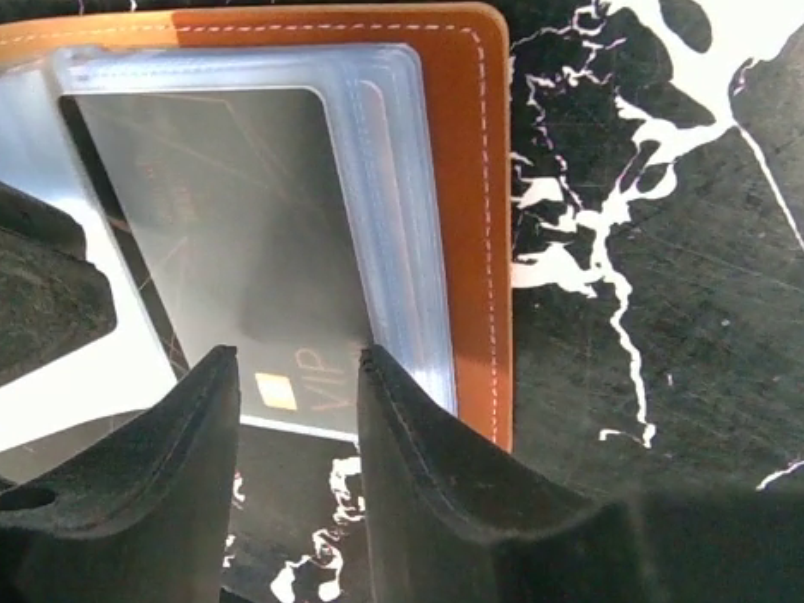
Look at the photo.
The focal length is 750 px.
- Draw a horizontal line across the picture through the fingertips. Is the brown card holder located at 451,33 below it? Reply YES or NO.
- NO.
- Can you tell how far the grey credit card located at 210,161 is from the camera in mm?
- 135 mm from the camera.
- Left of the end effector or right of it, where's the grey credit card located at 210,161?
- The grey credit card located at 210,161? left.
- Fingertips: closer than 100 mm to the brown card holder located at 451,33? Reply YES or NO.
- YES
